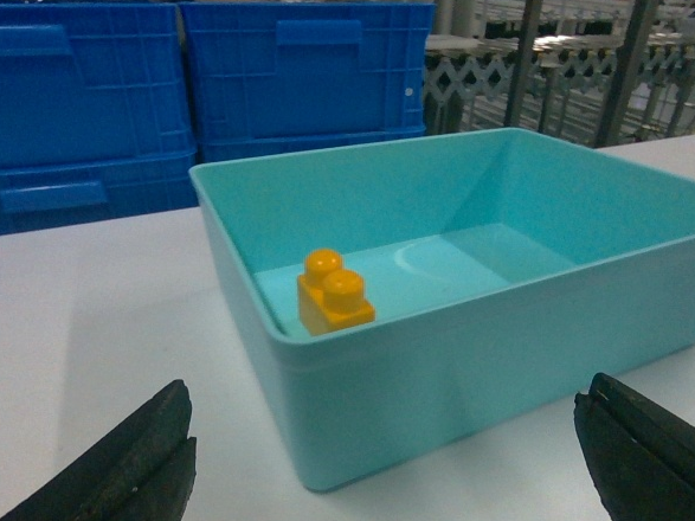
* **depth reading for the orange-yellow block at (334, 291) (m):** 0.283
* **camera range to pixel (413, 393) (m):** 0.213
* **est. distance pixel (94, 34) to pixel (47, 296) (m):** 0.268
* **3D distance between pixel (495, 425) and the orange-yellow block at (334, 291) (m):** 0.119
* **sensor-to-pixel (6, 214) distance (m):** 0.526
* **the blue box at (457, 373) z-depth (m):** 0.219
